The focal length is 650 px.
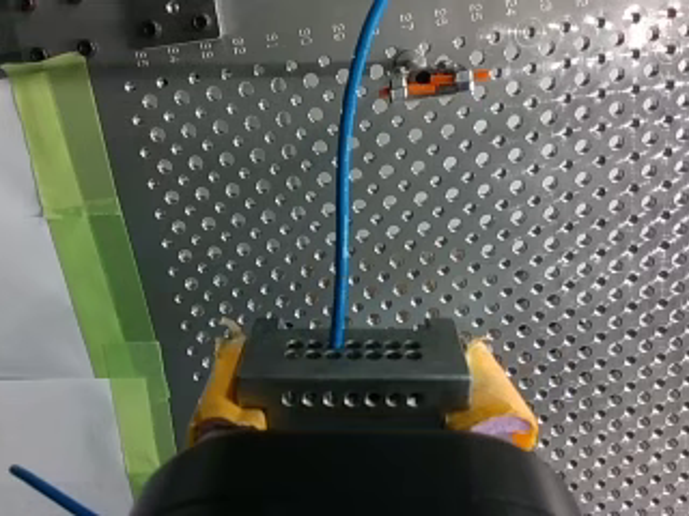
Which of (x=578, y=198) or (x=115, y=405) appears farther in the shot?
(x=115, y=405)

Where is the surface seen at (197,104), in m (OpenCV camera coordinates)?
(-0.091, -0.095, 0.403)

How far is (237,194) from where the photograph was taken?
1.380 ft

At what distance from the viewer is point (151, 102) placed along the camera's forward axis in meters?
0.405

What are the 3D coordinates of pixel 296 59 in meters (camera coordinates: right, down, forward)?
(-0.029, -0.119, 0.393)

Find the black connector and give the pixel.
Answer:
(349,357)

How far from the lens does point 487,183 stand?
0.412 meters

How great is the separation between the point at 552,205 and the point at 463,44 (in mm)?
115

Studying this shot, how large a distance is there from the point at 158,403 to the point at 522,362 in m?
0.262

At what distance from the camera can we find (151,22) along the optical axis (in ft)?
1.265

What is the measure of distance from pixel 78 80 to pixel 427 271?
9.82 inches

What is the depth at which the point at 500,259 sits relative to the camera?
16.79 inches

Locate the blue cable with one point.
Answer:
[347,205]

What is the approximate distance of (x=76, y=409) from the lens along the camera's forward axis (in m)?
0.476

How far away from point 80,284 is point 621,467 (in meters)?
0.407

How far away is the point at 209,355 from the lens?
1.497 ft

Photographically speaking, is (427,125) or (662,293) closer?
(427,125)

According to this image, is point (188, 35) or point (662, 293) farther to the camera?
point (662, 293)

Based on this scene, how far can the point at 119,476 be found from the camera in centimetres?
49.3

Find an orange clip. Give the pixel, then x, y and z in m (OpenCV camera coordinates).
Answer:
(436, 82), at (0.034, -0.065, 0.242)
